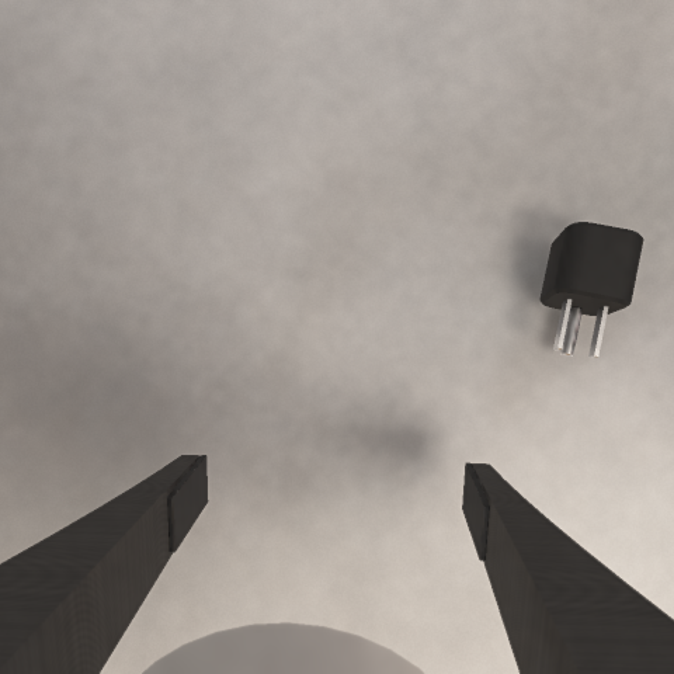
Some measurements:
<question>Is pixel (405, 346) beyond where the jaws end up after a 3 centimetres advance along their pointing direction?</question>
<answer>Yes.</answer>
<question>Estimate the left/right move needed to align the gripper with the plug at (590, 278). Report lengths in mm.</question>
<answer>87 millimetres right.</answer>
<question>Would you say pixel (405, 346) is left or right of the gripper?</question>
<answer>I'm going with right.</answer>
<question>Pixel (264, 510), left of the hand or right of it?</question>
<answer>Left.</answer>
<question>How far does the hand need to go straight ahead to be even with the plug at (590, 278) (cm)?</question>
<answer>1.2 centimetres forward.</answer>
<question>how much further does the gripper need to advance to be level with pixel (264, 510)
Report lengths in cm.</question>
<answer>3.4 centimetres forward.</answer>
